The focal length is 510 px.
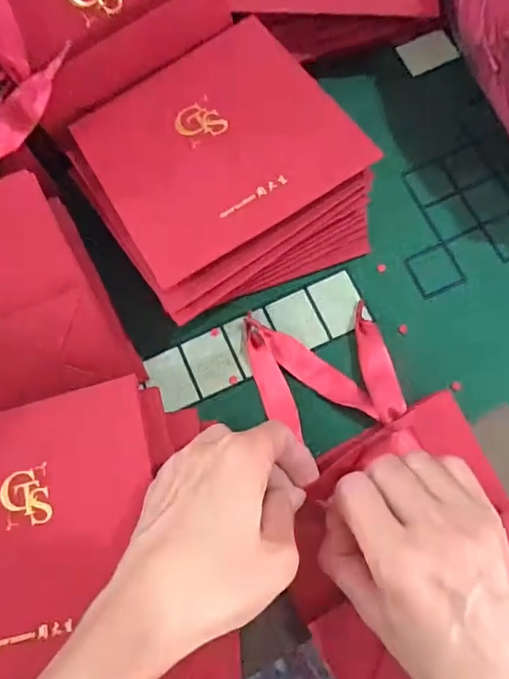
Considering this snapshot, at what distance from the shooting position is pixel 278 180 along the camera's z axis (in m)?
0.285

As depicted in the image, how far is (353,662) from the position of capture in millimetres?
288

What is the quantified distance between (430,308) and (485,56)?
0.157 metres

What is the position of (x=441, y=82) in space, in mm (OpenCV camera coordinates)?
(135, -185, 370)

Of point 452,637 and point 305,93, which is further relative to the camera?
point 305,93

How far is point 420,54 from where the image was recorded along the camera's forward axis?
1.228 feet

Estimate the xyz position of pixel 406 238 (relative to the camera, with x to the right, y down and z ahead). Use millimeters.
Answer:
(103, -68, 347)

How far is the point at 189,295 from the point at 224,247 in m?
0.033

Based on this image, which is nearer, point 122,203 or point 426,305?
point 122,203

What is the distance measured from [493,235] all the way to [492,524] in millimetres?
195

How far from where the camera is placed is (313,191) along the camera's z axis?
282mm

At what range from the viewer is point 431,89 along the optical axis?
14.58 inches

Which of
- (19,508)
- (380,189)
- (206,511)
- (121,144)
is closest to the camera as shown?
(206,511)

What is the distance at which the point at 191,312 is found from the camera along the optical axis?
0.965ft

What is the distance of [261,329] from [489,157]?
19.7 centimetres

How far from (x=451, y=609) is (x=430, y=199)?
25.4cm

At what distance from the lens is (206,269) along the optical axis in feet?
0.917

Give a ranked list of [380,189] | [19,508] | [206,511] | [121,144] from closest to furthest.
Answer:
[206,511] → [19,508] → [121,144] → [380,189]

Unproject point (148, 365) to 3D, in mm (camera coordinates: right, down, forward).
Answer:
(-70, 17, 340)

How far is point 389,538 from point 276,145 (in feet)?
0.704

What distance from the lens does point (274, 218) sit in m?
0.281

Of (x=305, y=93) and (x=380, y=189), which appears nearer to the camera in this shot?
(x=305, y=93)

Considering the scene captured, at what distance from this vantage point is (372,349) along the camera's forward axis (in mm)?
323
